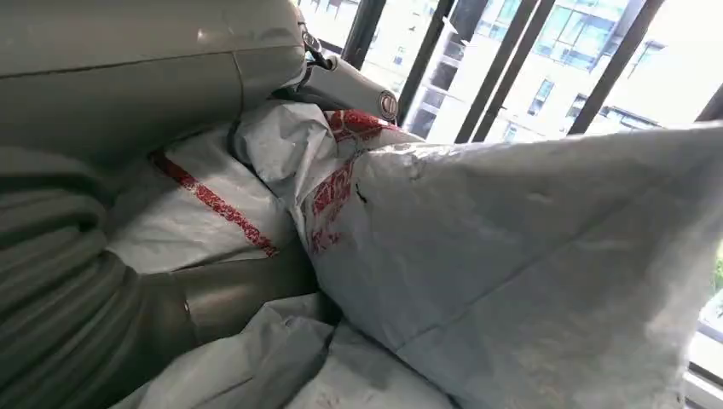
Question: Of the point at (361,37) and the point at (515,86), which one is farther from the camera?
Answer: Farther: the point at (361,37)

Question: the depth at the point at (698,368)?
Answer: It's roughly 2.4 m from the lens.

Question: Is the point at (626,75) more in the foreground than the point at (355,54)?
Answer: Yes

